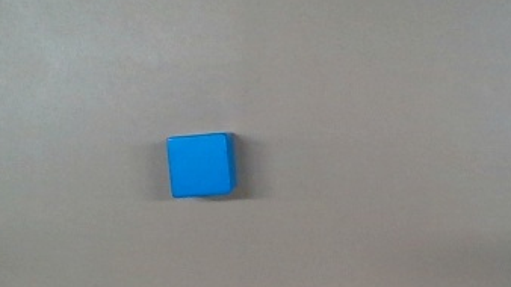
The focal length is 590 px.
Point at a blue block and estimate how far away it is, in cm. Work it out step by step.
Pixel: (203, 165)
Endpoints: (170, 168), (235, 162)
Size in the image = sqrt((235 - 170)^2 + (168 - 162)^2) = 65 px
Real size: about 5.3 cm
Distance = focal length * real size / size in the image = 590 * 5.3 / 65 = 48.1 cm
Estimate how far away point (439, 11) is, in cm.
50.1
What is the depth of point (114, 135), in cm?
52.4
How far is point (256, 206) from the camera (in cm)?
53.0
